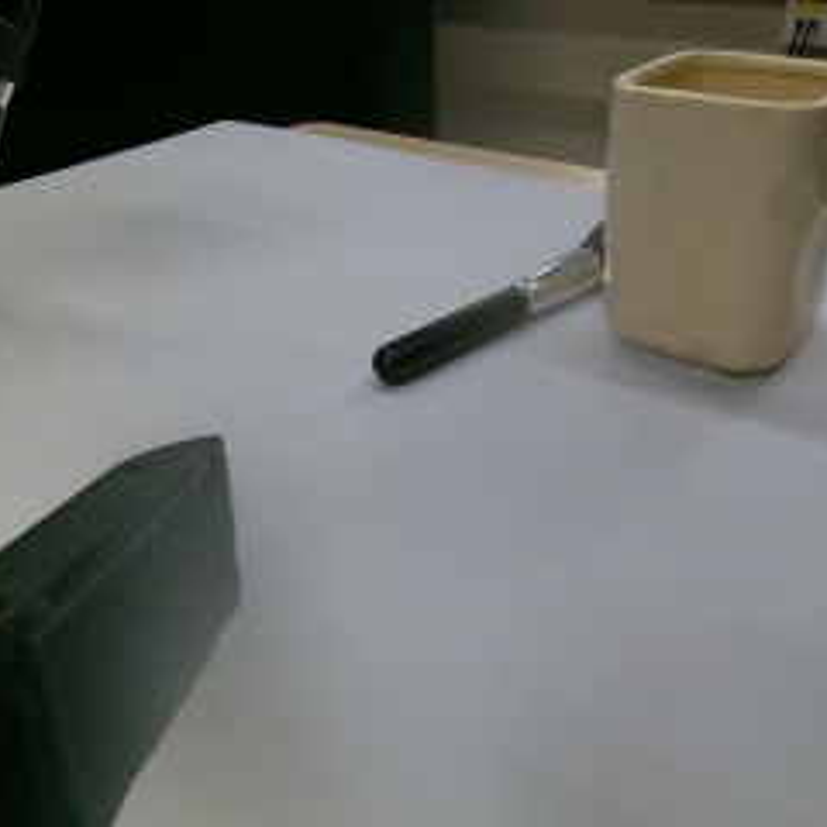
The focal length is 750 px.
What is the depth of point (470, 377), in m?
0.32
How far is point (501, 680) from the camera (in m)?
0.20
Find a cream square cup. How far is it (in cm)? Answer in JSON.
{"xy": [728, 167], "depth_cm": 26.0}
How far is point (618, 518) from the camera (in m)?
0.24
